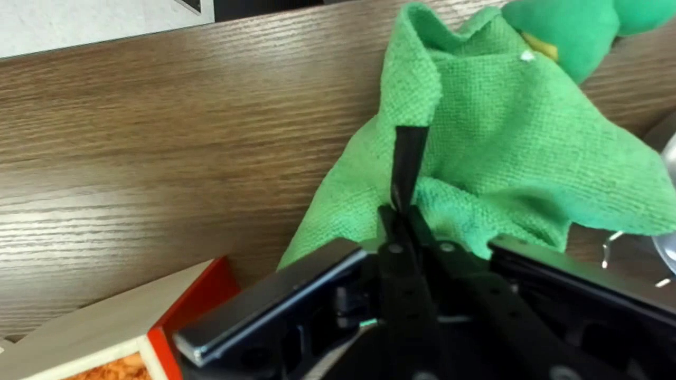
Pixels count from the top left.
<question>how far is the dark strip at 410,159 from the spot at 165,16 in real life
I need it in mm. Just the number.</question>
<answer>972</answer>
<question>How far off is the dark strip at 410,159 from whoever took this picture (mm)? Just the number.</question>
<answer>151</answer>
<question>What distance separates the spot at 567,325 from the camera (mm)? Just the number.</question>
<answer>108</answer>
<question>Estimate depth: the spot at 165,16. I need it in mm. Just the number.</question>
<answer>920</answer>
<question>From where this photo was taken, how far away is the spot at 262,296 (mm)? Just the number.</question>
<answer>100</answer>
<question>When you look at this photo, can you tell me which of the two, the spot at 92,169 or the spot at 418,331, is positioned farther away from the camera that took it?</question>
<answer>spot at 92,169</answer>
